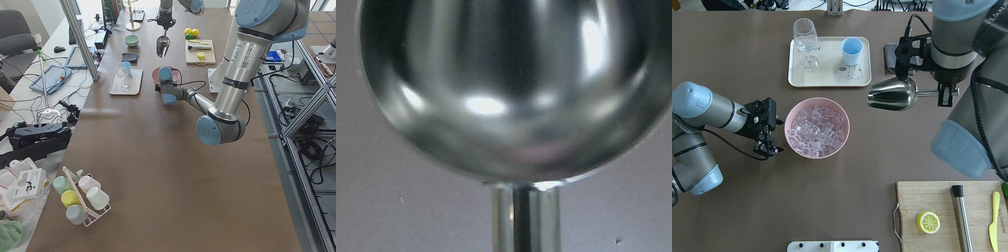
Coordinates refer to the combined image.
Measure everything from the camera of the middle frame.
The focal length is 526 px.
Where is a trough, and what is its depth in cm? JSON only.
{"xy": [521, 8], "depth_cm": 13.1}
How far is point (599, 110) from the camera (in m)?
0.134
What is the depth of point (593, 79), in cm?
13.3
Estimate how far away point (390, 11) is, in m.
0.139
